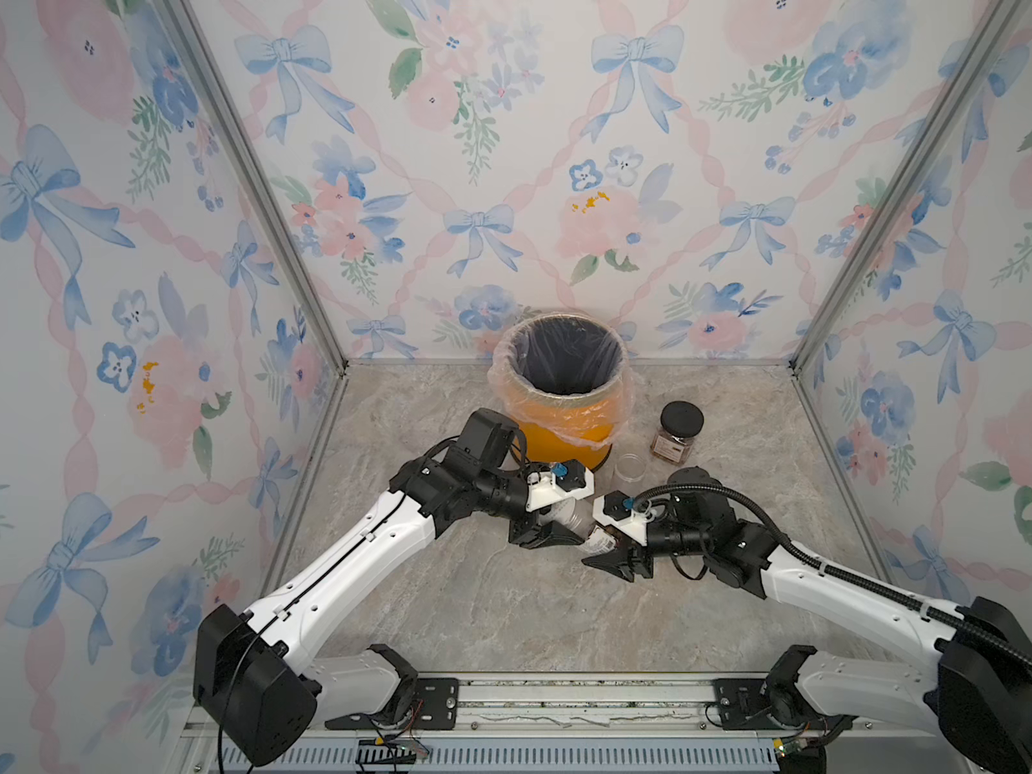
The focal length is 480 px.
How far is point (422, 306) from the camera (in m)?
1.140
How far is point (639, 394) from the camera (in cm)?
117.7
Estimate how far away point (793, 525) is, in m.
0.957
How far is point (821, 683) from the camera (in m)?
0.616
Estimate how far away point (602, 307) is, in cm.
114.3
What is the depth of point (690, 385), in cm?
119.3
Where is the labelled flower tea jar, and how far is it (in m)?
(682, 418), 0.992 m
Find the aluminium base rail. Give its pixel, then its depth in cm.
(687, 722), 74.7 cm
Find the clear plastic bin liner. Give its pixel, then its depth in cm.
(546, 370), 102.9 cm
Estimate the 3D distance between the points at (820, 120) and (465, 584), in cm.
103.3
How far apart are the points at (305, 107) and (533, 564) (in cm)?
89.3
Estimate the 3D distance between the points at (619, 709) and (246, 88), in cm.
117.3
